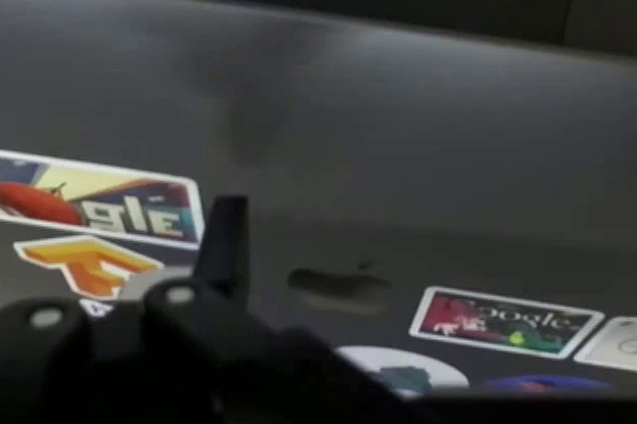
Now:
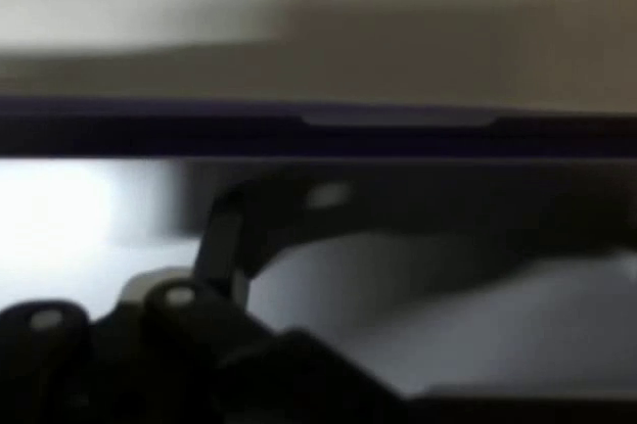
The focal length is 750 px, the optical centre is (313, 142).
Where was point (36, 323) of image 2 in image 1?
on the gripper
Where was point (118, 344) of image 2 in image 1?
on the gripper
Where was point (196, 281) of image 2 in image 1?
on the gripper
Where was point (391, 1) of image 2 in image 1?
out of view
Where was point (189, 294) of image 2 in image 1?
on the gripper
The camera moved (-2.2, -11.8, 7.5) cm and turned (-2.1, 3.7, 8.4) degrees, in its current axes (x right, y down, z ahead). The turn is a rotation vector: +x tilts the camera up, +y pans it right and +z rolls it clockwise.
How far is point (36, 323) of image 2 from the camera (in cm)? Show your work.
In image 1: it moves with the camera, so can't triangulate
Estimated depth ~ 10.5 cm
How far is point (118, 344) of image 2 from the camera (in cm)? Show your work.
In image 1: it moves with the camera, so can't triangulate
Estimated depth ~ 11.1 cm
